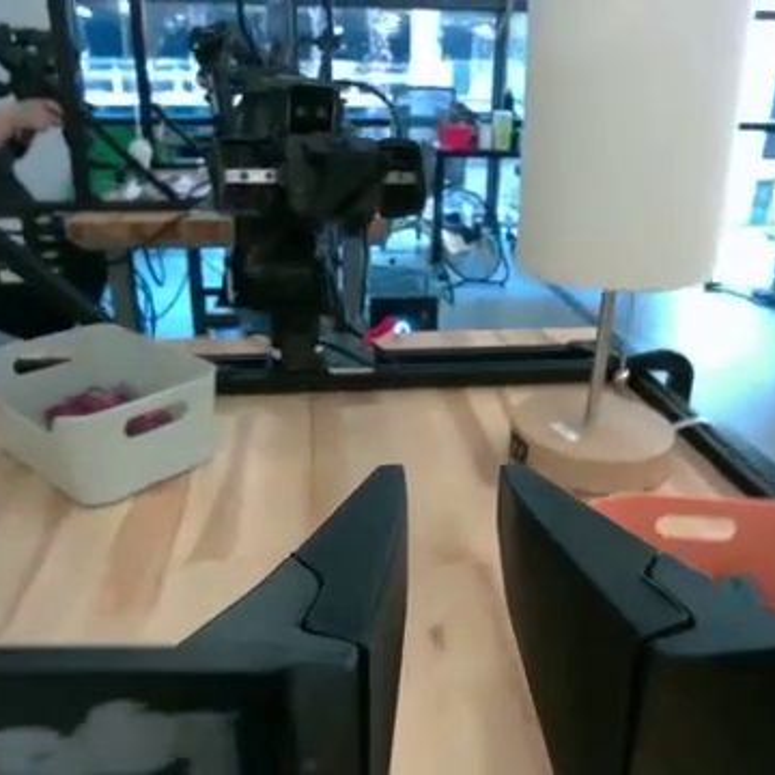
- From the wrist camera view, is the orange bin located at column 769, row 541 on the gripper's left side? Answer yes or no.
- no
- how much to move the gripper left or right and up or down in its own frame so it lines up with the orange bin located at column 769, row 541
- 20.8 cm to the right and 17.7 cm down
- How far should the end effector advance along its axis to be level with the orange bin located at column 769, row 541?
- 25.8 cm
